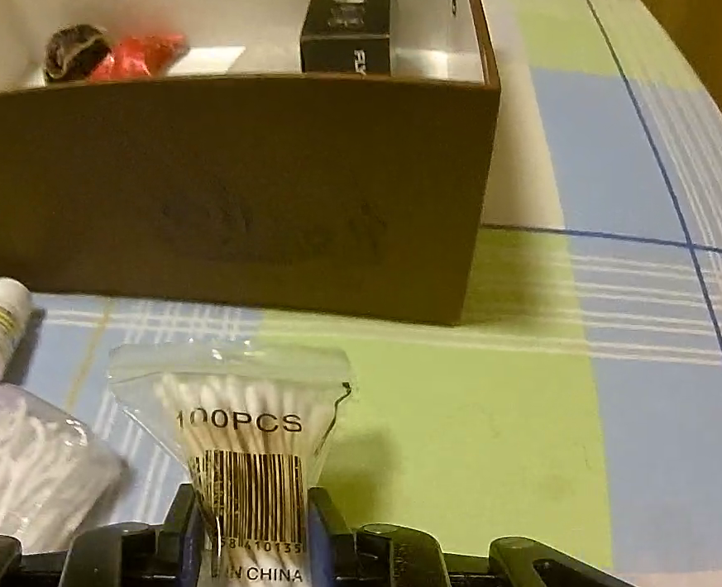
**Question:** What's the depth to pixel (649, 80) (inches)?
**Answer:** 16.4 inches

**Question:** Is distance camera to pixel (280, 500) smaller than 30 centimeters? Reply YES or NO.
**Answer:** YES

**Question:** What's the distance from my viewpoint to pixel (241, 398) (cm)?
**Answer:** 13.9 centimeters

